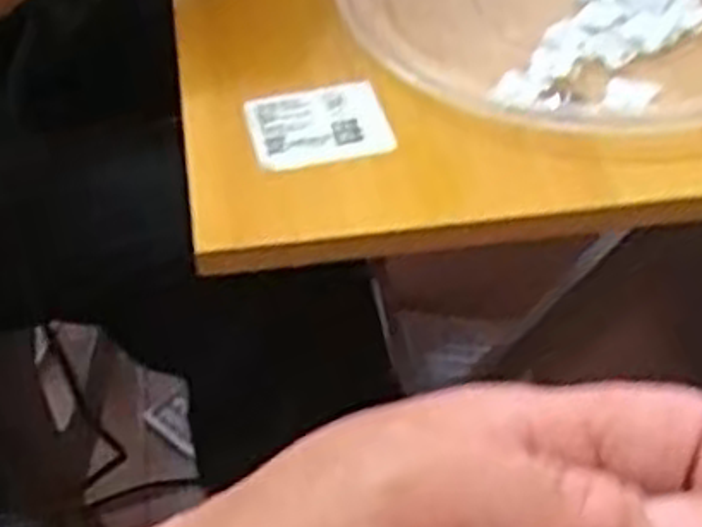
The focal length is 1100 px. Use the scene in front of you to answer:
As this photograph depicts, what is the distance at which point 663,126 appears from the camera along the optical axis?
47.0 cm

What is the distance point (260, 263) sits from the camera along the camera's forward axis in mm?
439

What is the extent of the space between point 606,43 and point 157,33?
240 millimetres

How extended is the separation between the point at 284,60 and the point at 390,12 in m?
0.15

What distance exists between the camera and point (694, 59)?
0.51 m

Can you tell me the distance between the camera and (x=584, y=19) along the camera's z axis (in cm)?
52.1

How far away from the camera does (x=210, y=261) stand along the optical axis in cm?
43.4

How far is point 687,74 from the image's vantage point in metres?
0.50

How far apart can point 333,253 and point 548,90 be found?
0.12m

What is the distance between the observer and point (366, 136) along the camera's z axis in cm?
48.0

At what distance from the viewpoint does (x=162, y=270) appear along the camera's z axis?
0.69 meters

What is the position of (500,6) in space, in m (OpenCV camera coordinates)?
(0.074, -0.128, 0.559)

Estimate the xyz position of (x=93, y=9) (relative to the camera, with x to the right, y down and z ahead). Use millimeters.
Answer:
(-131, -130, 556)

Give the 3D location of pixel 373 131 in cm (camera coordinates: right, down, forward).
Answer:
(0.9, -5.7, 48.0)

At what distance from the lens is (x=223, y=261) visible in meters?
0.44
